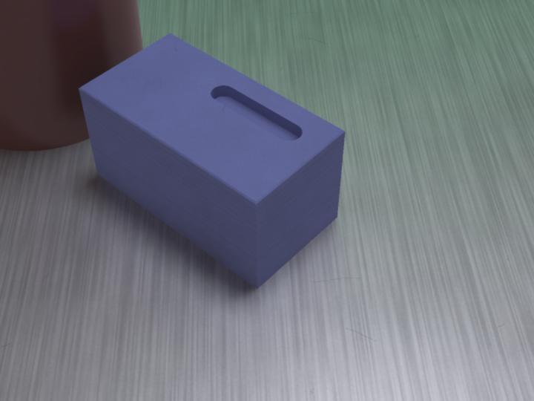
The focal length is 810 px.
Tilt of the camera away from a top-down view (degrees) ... 43°
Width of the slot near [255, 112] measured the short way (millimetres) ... 8 millimetres
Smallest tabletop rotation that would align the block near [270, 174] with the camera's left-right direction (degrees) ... 42°
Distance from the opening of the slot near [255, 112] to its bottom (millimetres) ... 5 millimetres
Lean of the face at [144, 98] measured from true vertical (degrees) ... 90°
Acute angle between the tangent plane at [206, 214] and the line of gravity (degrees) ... 0°
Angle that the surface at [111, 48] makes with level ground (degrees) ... 89°
